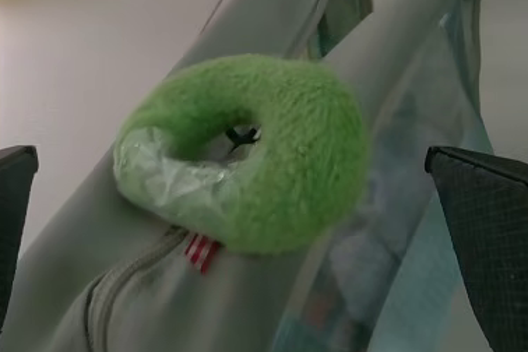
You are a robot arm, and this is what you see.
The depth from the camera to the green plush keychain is 112 millimeters.
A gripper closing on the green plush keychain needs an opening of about 58 millimeters.
